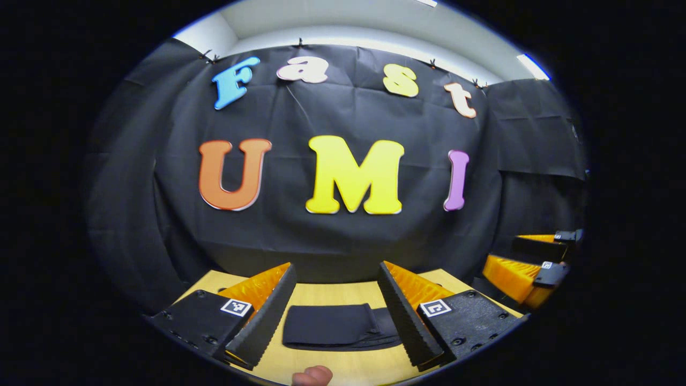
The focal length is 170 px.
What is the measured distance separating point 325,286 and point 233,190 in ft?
1.835

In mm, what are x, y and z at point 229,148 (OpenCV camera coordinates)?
(-440, -214, 546)

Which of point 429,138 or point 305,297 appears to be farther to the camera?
point 429,138

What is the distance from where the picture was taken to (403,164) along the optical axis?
2.070ft

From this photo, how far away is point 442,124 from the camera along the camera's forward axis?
2.125ft

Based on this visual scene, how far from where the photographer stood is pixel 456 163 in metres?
0.653

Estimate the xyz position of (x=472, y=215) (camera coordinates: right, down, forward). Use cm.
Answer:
(68.1, 10.9, 68.8)

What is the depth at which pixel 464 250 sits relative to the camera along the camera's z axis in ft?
2.210

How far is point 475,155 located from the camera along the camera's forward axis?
67.9 cm

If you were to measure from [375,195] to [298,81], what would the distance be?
0.642 meters

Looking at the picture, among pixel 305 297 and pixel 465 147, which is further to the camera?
pixel 465 147

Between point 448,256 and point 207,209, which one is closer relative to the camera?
point 207,209

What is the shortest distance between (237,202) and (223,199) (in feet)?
0.224

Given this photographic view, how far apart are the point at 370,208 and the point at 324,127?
1.266ft

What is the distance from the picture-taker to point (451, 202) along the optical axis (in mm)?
658

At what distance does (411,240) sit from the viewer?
0.655 m

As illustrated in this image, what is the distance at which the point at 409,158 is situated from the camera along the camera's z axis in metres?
0.632
